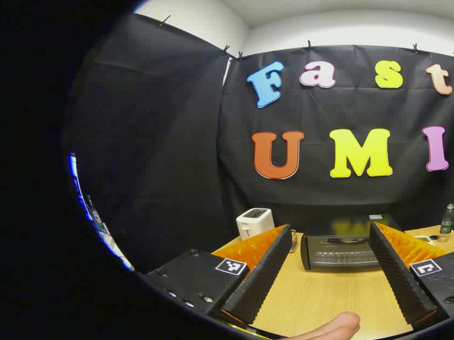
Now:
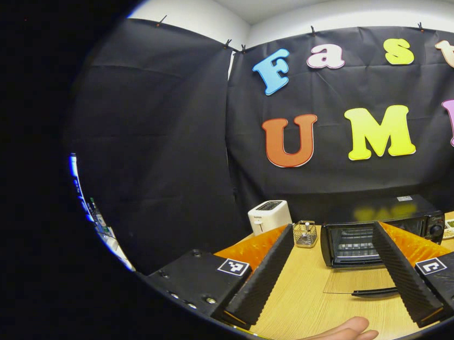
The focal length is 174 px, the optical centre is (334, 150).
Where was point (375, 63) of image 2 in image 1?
[364, 85]
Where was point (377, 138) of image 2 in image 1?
[358, 159]
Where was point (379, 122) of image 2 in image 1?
[361, 144]
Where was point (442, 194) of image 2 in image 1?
[413, 212]
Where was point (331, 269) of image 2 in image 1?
[308, 273]
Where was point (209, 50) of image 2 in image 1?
[207, 56]
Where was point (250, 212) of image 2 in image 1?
[238, 218]
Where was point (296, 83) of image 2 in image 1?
[287, 98]
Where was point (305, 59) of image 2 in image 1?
[298, 75]
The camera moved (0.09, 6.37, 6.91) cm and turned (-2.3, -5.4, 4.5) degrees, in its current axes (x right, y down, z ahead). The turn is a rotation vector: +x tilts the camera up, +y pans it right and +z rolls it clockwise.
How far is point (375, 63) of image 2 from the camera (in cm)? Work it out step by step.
Match in image 1: (364, 85)
Lens distortion: too large to triangulate
Depth by eye: about 84.8 cm
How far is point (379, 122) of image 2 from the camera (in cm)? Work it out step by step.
Match in image 1: (361, 144)
Lens distortion: too large to triangulate
Depth by eye: about 80.5 cm
